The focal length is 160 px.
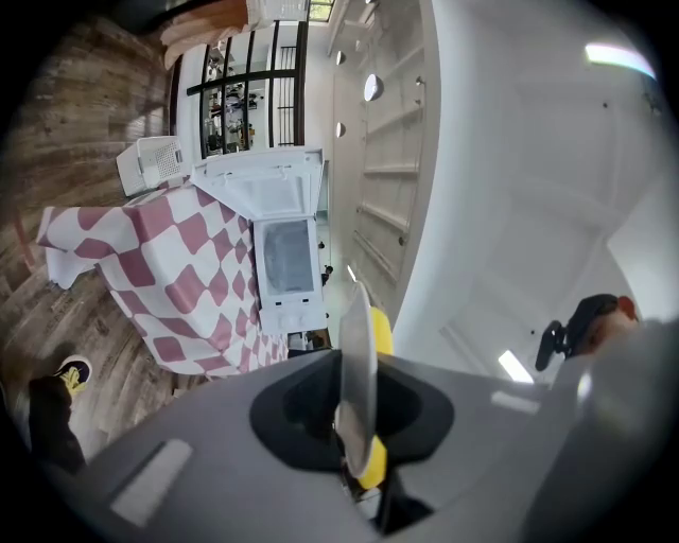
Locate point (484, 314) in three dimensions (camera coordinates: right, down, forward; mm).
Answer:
(2365, 722, 2094)

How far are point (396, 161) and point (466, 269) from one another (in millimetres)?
3275

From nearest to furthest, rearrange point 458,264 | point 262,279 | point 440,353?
point 262,279
point 458,264
point 440,353

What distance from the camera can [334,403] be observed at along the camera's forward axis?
9.3 centimetres

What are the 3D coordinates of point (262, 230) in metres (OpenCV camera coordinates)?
(-0.302, -0.155, 0.562)

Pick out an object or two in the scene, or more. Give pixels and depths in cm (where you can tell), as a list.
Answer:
- plate [358,350]: 9.4 cm
- corn [381,336]

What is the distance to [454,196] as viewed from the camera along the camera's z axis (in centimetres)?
141.1

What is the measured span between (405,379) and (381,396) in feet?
0.080

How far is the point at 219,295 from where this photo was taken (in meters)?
0.313

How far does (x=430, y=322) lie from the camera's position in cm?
266.6

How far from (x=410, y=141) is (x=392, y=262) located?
126.51 inches

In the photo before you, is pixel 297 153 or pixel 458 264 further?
pixel 458 264

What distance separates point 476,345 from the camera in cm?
221.5

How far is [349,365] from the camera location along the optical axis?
0.098 metres

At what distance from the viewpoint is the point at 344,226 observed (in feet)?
19.732

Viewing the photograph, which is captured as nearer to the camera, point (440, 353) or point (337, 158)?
point (440, 353)

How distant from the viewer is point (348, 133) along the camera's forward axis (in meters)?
4.194

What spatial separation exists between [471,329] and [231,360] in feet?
11.205
